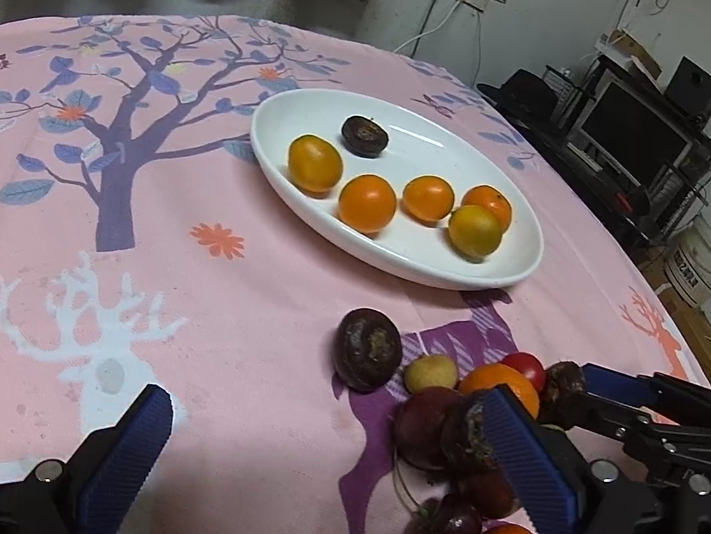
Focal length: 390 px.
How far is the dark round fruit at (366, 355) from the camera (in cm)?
18.6
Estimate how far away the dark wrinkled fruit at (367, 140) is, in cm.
34.1
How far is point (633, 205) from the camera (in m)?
0.864
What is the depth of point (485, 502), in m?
0.140
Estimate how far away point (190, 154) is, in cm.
27.1
